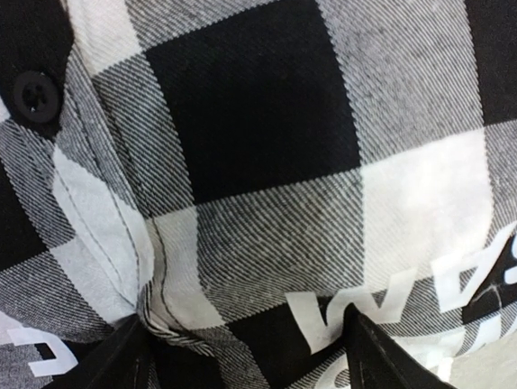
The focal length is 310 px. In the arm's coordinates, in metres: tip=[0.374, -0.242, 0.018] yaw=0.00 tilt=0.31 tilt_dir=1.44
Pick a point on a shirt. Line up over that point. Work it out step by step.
Shirt: pixel (224, 152)
Spot straight below the gripper: (248, 334)
Offset right in the image ≈ -0.006 m
Offset up in the image ≈ 0.060 m
Image right, in the arm's axes = (cos(yaw), sin(yaw)) = (cos(0.00), sin(0.00)) = (1.000, 0.000)
Image up, in the arm's axes = (-sin(yaw), cos(yaw)) = (0.000, 1.000)
Move = offset right × image right + offset up × image up = -0.006 × (1.000, 0.000) + 0.060 × (0.000, 1.000) = (-0.006, 0.060) m
Target = tip + move = (0.374, -0.242) + (-0.006, 0.060) = (0.368, -0.182) m
Distance to move = √((-0.006)² + 0.060²) = 0.060 m
Lined up before moving (within 0.02 m)? 0.060 ≥ 0.02, so no
